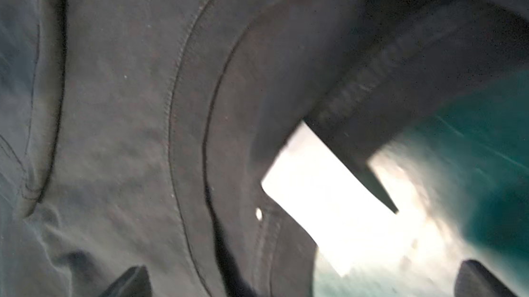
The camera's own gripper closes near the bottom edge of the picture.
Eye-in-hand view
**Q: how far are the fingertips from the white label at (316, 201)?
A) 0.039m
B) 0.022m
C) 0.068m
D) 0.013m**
A) 0.039m

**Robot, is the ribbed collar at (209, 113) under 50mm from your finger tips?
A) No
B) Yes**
A) No

